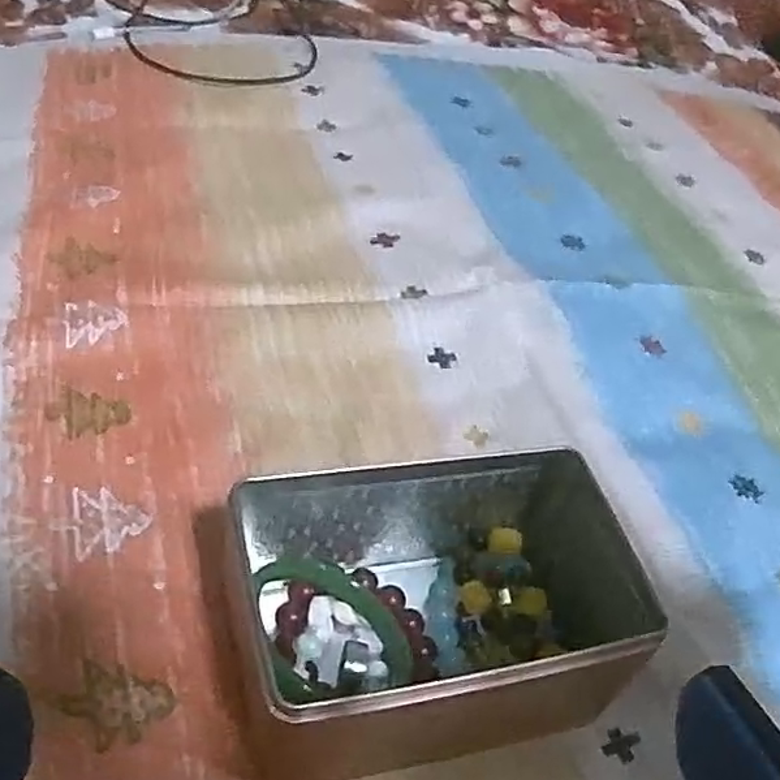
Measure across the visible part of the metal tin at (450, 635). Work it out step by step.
Actual size: about 10.8 cm
Opposite edges: (425, 463), (467, 753)
Apparent size = sqrt((467 - 425)^2 + (753 - 463)^2) = 293 px
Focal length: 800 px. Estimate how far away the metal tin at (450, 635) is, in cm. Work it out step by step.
Distance = focal length * actual size / apparent size = 800 * 10.8 / 293 = 29.5 cm
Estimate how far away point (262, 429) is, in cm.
38.0
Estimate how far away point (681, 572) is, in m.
0.353
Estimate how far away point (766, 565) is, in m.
0.364
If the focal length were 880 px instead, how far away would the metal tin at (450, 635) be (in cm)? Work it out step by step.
Distance = focal length * actual size / apparent size = 880 * 10.8 / 293 = 32.4 cm
